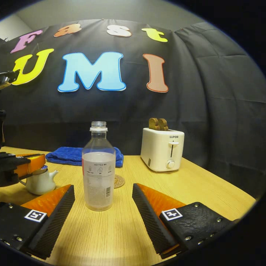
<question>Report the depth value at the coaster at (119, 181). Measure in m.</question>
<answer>Looks like 0.322 meters.</answer>
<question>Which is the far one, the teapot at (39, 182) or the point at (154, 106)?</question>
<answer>It would be the point at (154, 106).</answer>
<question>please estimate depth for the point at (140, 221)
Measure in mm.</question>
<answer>It's 164 millimeters away.</answer>
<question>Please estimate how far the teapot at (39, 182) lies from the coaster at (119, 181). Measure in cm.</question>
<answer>That's roughly 22.1 centimeters.</answer>
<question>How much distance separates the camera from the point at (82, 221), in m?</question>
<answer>0.140 meters.</answer>
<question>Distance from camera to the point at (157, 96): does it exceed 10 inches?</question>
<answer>Yes</answer>
